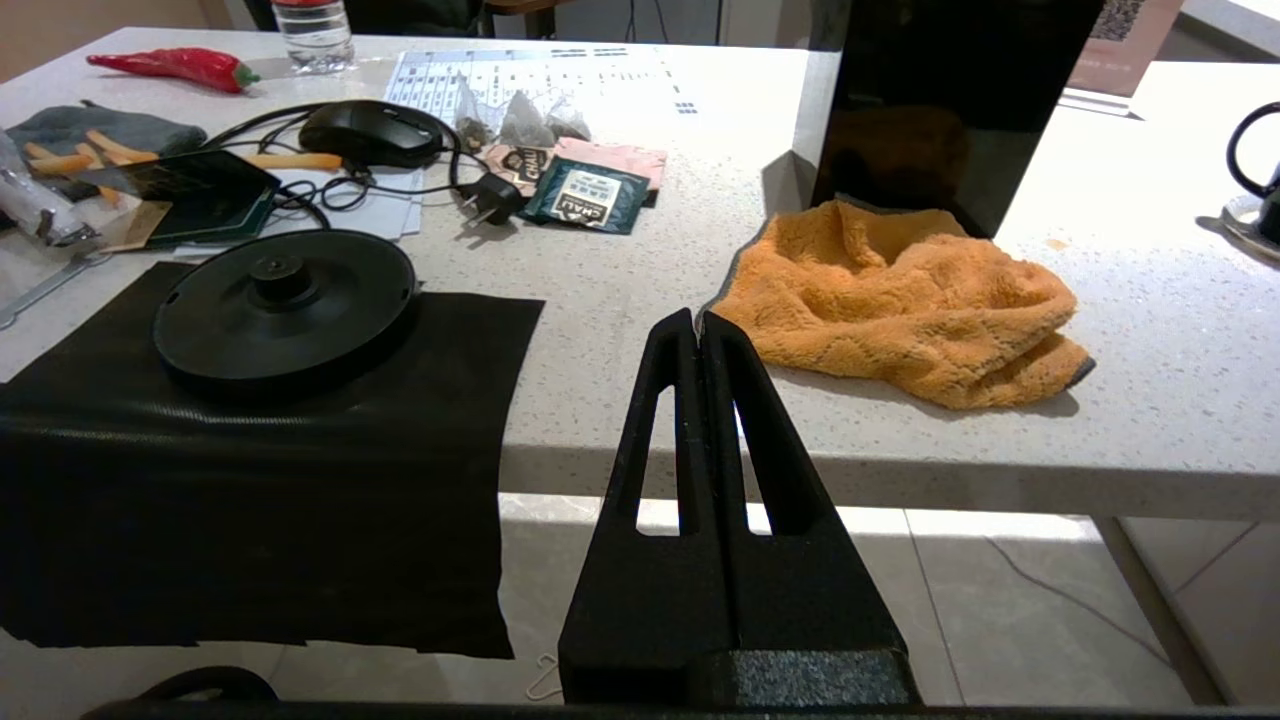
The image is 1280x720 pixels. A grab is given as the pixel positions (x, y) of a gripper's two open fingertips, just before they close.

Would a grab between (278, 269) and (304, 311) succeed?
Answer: Yes

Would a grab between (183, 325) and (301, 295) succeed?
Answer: No

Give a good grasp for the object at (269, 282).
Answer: [[237, 303], [341, 277]]

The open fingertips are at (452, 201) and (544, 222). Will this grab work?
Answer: Yes

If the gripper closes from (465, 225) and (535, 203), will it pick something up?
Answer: Yes

